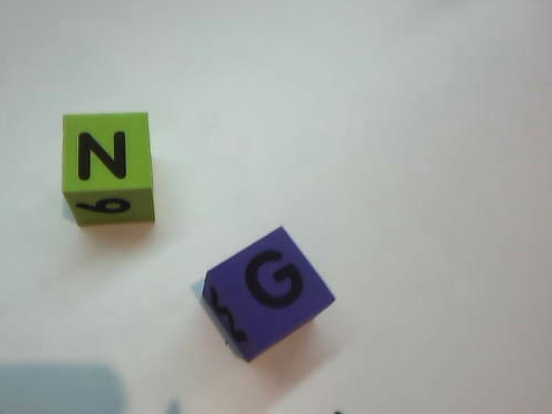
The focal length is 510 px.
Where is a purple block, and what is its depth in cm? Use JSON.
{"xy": [266, 290], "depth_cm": 26.6}
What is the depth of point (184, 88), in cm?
37.1
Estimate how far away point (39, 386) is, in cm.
28.9
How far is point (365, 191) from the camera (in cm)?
34.8
